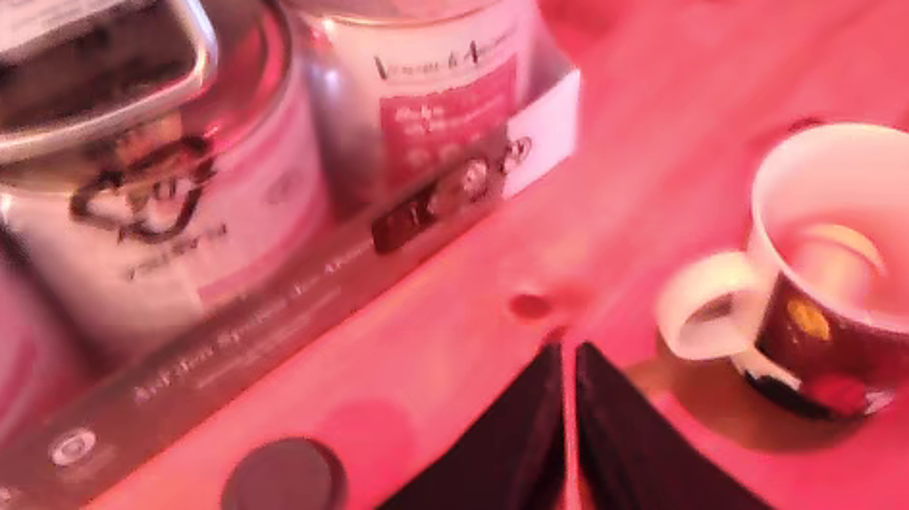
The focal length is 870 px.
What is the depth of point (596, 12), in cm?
45.7
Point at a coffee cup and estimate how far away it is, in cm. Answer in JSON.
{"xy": [875, 289], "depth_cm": 32.4}
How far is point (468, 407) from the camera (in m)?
0.32
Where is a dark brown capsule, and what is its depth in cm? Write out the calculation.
Location: (284, 485)
Opposite edges: (226, 487), (345, 487)
Size in pixels = 345 - 226 = 119 px
Real size ~ 3.4 cm
Depth = focal length * real size / size in pixels = 870 * 3.4 / 119 = 24.9 cm
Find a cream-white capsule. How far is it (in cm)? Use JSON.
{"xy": [832, 264], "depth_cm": 31.3}
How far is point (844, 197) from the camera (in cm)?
31.8
